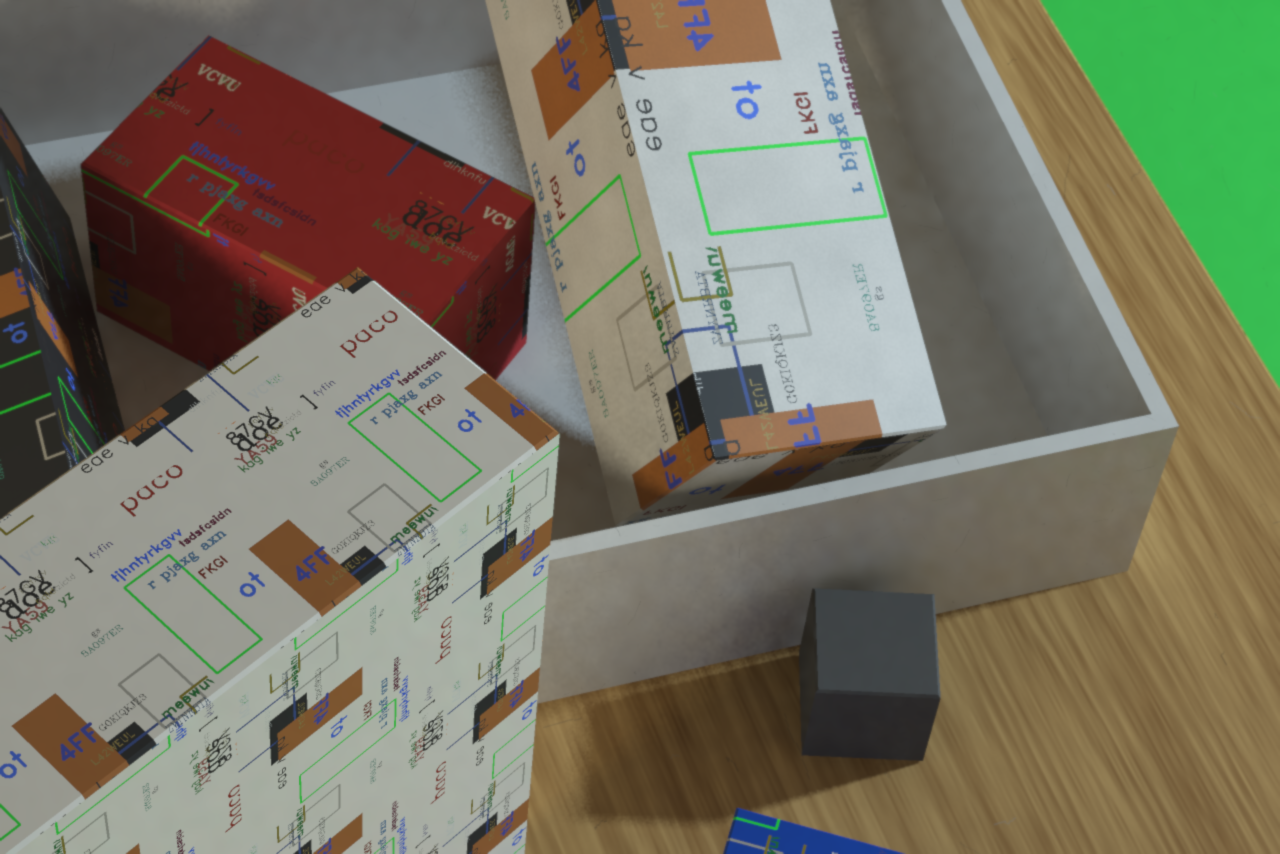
Give me the depth of the box at x=293, y=216. Give it in meters. Answer: approximately 0.909 meters
Say the depth of the cube at x=868, y=674. Give it in meters. Answer: approximately 0.870 meters
Report the depth value at the surface at x=174, y=33. Give it in meters. Answer: approximately 0.994 meters
Which sits closer to the camera, the surface at x=436, y=139 or the surface at x=502, y=842, in this frame? Answer: the surface at x=502, y=842
Please tell me whether the surface at x=1206, y=286 or the surface at x=681, y=339 is farther from the camera. Answer: the surface at x=1206, y=286
Judging from the image, how far is the box at x=293, y=216 from the cube at x=868, y=674, in meters? Answer: approximately 0.221 meters
